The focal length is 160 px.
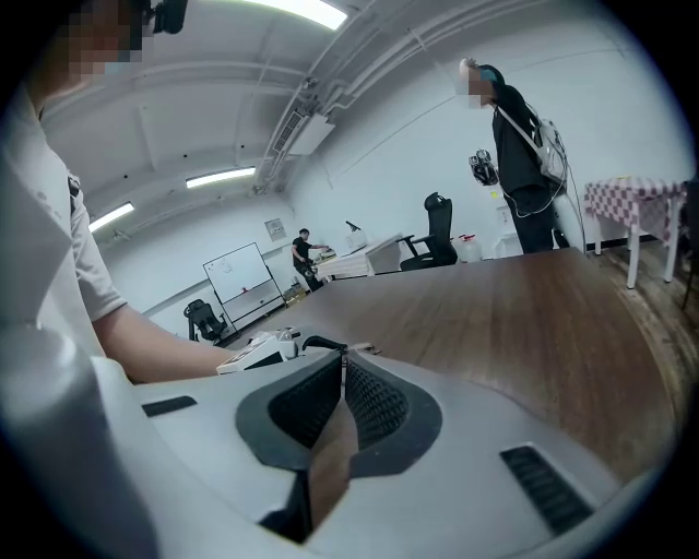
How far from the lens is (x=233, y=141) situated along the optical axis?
212.3 centimetres

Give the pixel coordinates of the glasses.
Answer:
[329,345]

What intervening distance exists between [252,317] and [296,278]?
1512 millimetres

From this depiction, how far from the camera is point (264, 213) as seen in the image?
13.023ft

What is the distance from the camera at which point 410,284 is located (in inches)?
21.96

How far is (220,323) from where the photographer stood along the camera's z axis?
2.777m

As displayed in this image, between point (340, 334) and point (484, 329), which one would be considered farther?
point (340, 334)

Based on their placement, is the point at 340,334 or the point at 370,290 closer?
the point at 340,334

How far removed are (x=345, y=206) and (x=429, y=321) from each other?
3.068 m

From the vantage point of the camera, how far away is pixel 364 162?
2.402m

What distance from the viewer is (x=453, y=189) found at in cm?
169.9

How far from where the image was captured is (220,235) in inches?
129.00

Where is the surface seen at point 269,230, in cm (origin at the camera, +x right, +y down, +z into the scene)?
(-197.3, -110.7, 403.7)

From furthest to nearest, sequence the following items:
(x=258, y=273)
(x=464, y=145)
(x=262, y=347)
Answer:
(x=258, y=273) > (x=464, y=145) > (x=262, y=347)

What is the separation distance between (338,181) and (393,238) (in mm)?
1615

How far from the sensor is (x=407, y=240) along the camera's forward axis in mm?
1934

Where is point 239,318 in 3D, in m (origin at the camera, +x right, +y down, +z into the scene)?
(-2.412, 1.035, 3.366)

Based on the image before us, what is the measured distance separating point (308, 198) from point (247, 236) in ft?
5.802
